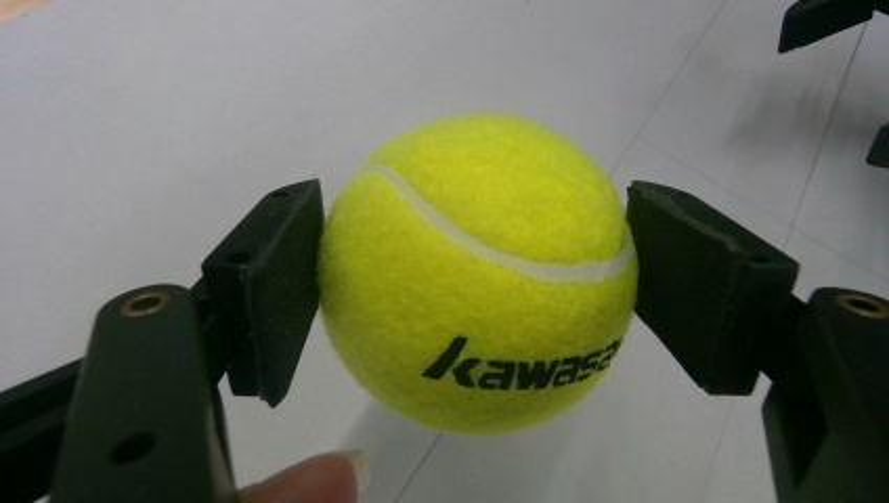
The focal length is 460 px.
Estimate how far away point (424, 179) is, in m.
0.071
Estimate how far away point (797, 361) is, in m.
0.070
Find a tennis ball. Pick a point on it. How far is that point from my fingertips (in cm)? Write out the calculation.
Where the fingertips would meet: at (464, 231), depth: about 10.8 cm
Tennis ball: at (476, 275), depth: about 6.4 cm
Ahead = object depth - fingertip depth = 6.4 - 10.8 = -4.4 cm
Right of the fingertips: about 0.0 cm
Down from the fingertips: about 0.8 cm
Total distance = sqrt(ahead^2 + right^2 + down^2) = sqrt((-4.4)^2 + 0.0^2 + 0.8^2) = 4.5 cm
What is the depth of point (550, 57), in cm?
27.8
